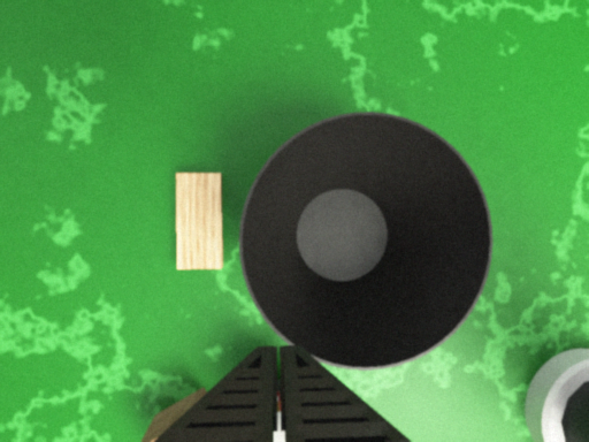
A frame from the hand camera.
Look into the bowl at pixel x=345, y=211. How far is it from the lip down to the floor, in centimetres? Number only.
6.7
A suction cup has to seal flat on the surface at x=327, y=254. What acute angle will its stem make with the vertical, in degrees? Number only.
0
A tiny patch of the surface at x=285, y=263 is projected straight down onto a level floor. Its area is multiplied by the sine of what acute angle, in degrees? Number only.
29
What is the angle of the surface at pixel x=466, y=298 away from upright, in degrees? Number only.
21
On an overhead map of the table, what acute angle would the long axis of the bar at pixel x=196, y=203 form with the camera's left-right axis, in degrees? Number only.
90
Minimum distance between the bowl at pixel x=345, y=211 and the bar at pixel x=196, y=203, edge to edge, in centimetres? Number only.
4.1
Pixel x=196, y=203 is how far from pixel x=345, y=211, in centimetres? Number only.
10.4
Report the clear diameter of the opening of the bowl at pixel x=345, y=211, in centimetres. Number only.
13.3
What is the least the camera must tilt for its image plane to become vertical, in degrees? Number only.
85
